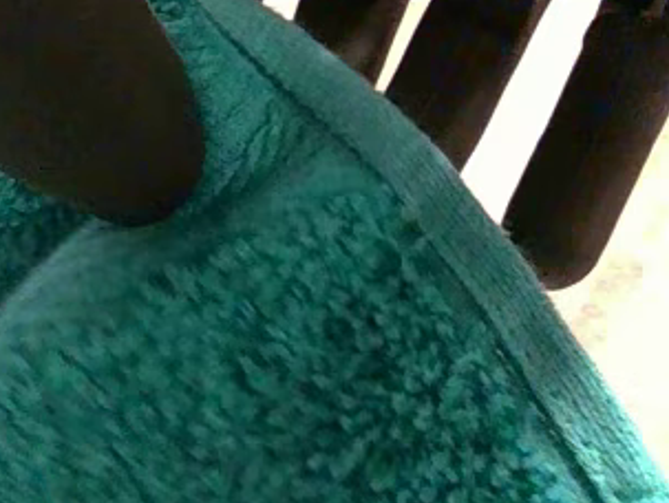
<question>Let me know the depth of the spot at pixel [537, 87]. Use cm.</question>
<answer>80 centimetres</answer>
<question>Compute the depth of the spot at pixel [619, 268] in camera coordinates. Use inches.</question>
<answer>29 inches</answer>
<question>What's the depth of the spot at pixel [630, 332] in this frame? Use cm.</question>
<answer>71 centimetres</answer>
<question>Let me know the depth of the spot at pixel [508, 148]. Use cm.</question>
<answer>79 centimetres</answer>
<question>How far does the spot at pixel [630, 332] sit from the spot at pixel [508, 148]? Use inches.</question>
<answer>8 inches</answer>
